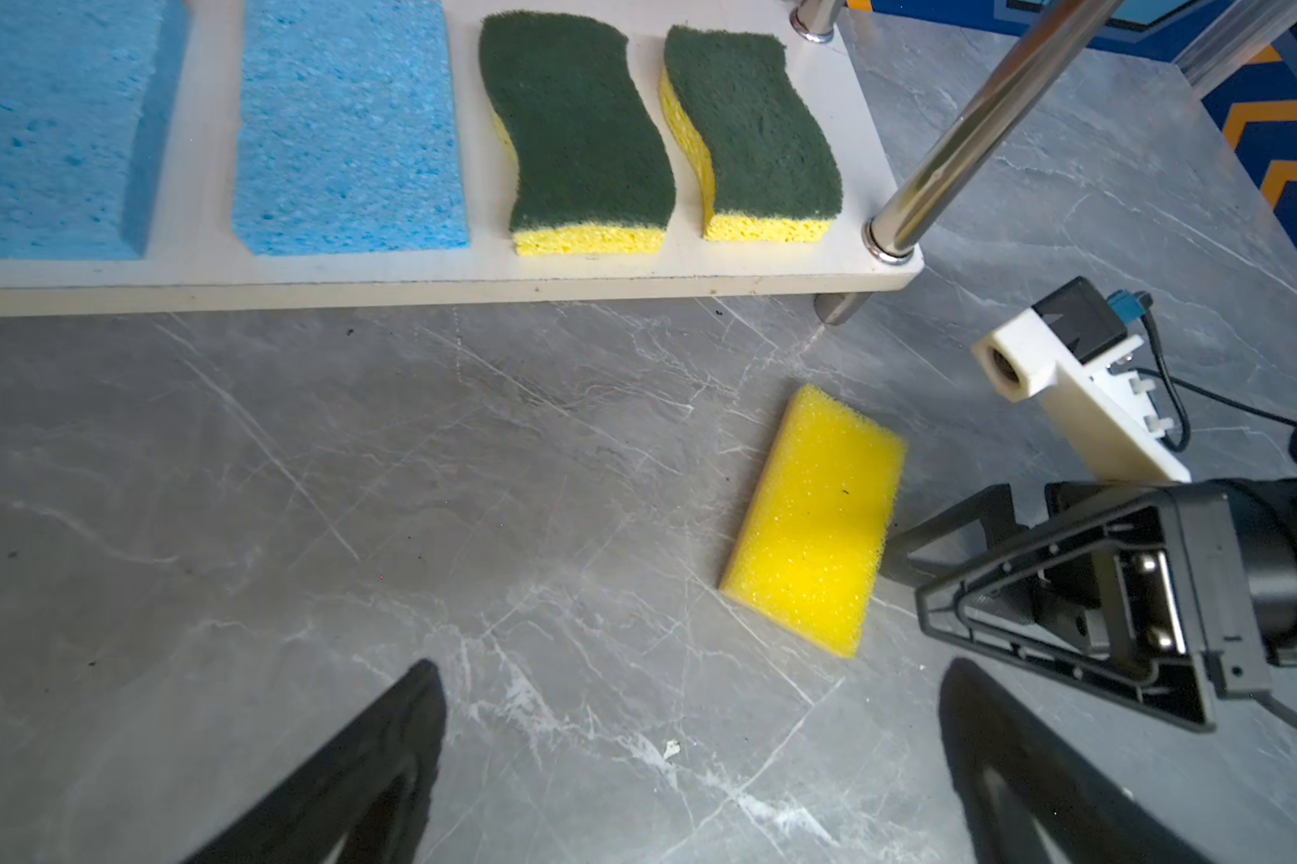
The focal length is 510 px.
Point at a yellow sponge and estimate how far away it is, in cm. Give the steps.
Pixel: (812, 538)
Opposite edges: (784, 626), (863, 416)
Size in the image = sqrt((863 - 784)^2 + (626 - 416)^2) = 224 px
Actual size ≈ 11.5 cm
Distance = focal length * actual size / size in the image = 510 * 11.5 / 224 = 26.2 cm
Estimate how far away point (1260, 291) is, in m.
0.476
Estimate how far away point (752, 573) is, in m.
0.243
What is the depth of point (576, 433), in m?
0.267
